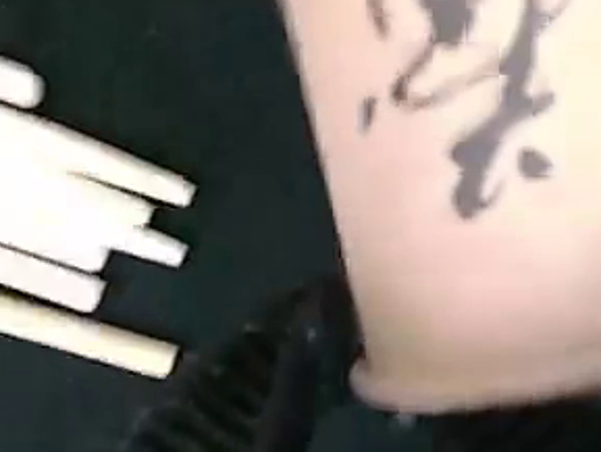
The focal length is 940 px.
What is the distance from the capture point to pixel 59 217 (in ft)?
0.54

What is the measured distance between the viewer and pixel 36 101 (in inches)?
6.27

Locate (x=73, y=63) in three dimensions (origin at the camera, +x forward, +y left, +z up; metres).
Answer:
(0.157, 0.036, 0.026)

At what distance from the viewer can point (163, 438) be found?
0.10 metres

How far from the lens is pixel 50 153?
6.34 inches

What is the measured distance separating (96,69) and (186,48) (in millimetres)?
15

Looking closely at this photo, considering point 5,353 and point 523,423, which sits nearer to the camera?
point 523,423

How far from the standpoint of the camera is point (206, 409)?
10.7cm

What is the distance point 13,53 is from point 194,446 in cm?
8.2

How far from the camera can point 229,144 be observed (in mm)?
160

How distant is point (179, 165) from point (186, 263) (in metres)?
0.02

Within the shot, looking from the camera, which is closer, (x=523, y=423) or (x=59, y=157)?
(x=523, y=423)

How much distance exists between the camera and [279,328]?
0.12 meters

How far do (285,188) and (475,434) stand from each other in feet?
0.23

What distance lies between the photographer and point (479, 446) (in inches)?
3.89

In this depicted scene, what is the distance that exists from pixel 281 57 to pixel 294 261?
0.04 m

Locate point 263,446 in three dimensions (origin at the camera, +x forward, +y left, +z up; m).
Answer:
(0.102, 0.004, -0.023)

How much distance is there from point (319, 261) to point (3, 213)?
0.174 feet

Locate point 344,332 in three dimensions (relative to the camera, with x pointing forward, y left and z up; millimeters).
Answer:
(126, -6, -14)

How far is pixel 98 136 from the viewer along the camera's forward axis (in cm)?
16.1
